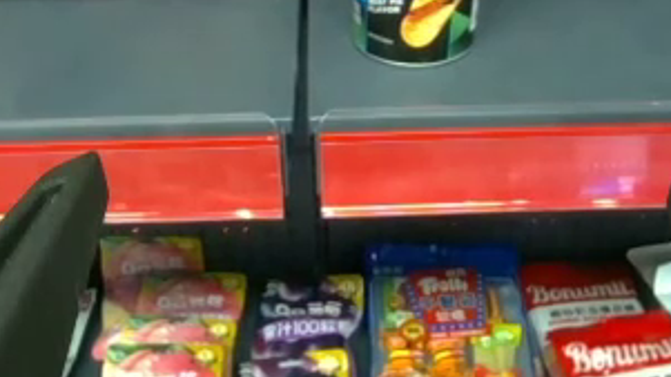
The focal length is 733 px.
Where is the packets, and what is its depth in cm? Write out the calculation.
Pixel: (451, 348)
Edge pixels: (371, 350), (533, 350)
Span in the image = 533 − 371 = 162 px
True span ≈ 15.6 cm
Distance from the camera = focal length × true span ÷ span in the image = 733 × 15.6 ÷ 162 = 70.6 cm
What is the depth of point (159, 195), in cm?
34.2
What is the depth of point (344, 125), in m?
0.34
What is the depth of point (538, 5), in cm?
42.5
